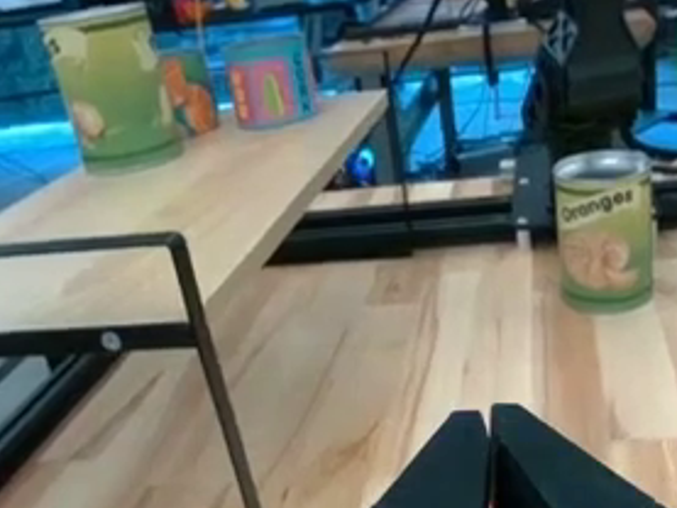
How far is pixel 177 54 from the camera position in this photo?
601mm

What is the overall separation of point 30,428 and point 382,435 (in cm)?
23.1

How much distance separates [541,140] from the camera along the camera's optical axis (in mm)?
665

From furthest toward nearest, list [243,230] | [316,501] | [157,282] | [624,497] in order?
1. [316,501]
2. [243,230]
3. [157,282]
4. [624,497]

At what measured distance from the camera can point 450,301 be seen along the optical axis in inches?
23.85

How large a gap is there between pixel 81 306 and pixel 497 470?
274mm

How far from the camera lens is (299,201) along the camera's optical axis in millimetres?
423

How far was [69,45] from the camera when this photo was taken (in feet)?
1.677

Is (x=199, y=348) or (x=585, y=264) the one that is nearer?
(x=199, y=348)

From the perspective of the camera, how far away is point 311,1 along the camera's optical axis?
3526 mm

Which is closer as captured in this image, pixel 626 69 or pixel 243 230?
pixel 243 230

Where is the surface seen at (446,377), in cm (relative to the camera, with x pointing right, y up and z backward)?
(7.1, -8.0, -50.6)

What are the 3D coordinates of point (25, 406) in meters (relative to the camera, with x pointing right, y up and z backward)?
(-0.203, -0.101, -0.530)

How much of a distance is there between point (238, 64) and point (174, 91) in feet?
0.184

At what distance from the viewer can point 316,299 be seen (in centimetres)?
65.4

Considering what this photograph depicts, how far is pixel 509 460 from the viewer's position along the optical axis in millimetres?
85

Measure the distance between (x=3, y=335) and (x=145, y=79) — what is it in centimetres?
25.5

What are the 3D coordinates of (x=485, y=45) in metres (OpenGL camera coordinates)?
(0.357, 0.500, -1.910)

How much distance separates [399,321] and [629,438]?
0.702ft

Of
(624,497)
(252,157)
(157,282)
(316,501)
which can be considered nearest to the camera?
(624,497)

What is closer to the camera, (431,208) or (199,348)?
(199,348)

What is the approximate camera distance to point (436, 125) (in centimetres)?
291.9

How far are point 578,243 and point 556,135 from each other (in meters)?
0.146
